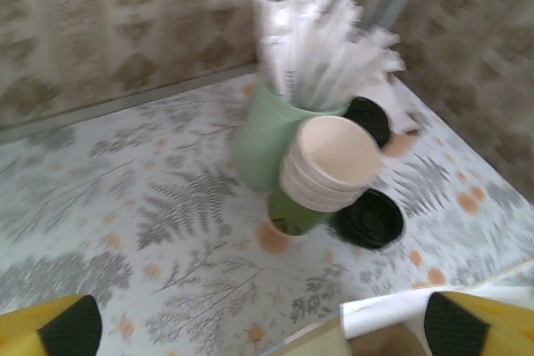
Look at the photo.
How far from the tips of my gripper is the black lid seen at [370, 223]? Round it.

42cm.

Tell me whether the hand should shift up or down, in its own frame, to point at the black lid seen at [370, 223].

Down.

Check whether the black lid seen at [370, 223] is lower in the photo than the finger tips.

No.

